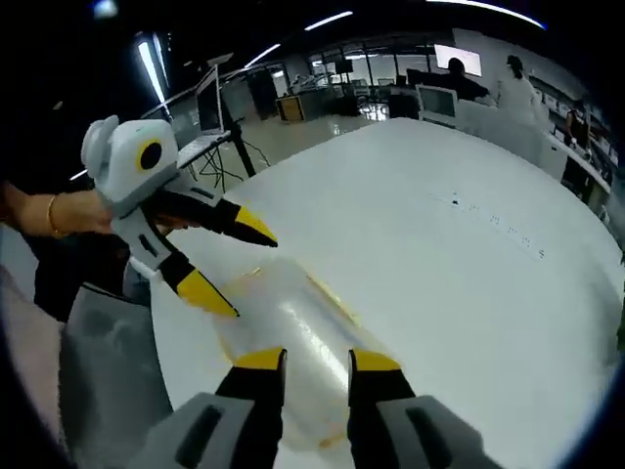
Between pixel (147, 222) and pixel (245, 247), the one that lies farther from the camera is pixel (245, 247).
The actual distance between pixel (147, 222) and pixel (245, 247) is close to 9.4in.
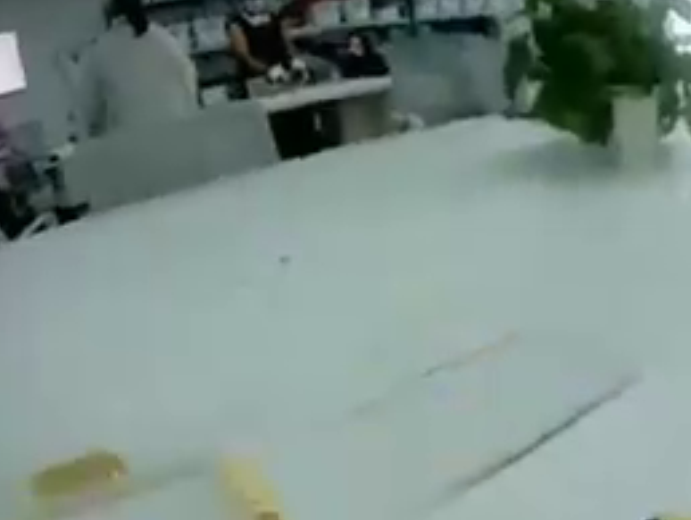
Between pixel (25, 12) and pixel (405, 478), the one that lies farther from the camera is pixel (25, 12).
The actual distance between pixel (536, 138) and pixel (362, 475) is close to 38.8in.
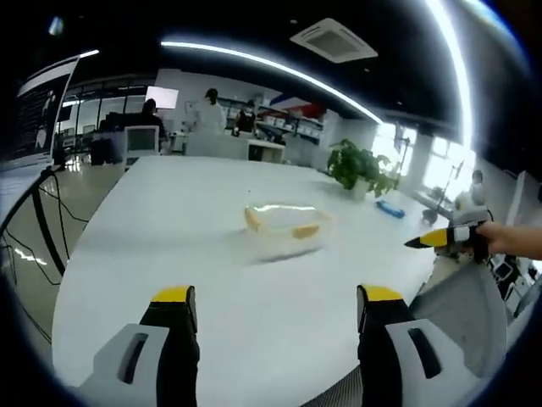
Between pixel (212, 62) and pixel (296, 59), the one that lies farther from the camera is pixel (212, 62).
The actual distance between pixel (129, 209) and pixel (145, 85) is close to 206.8in.
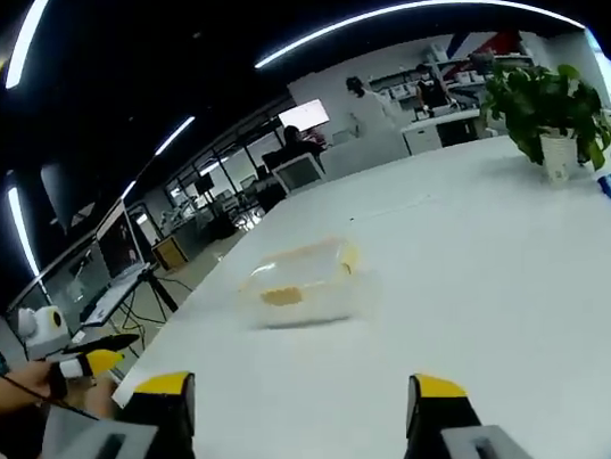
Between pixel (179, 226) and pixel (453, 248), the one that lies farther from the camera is pixel (179, 226).
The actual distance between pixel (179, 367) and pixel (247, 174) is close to 215.7in.
